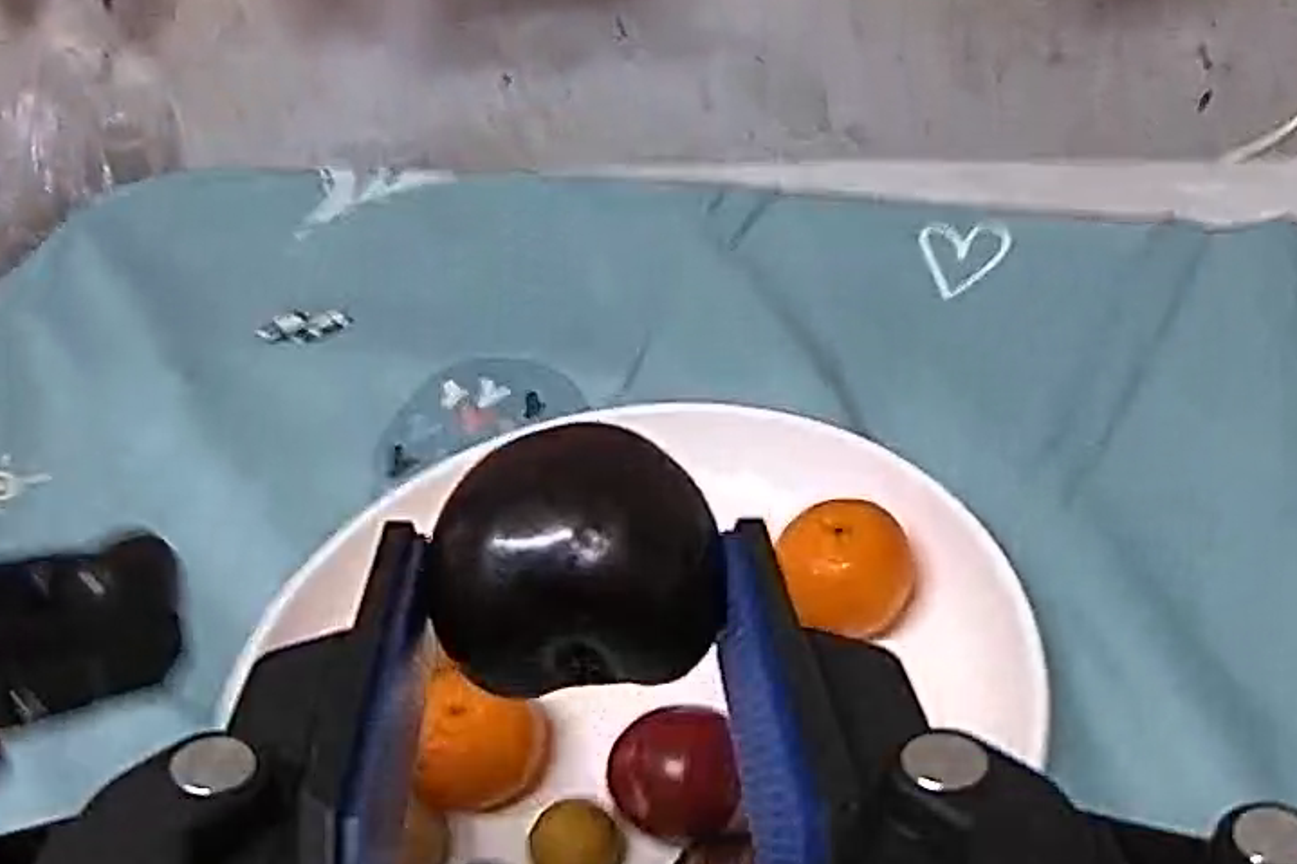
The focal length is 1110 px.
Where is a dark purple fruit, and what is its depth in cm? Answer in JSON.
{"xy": [572, 558], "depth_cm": 11.3}
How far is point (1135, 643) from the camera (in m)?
0.298
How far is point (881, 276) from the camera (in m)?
0.487
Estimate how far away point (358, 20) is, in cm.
116.7
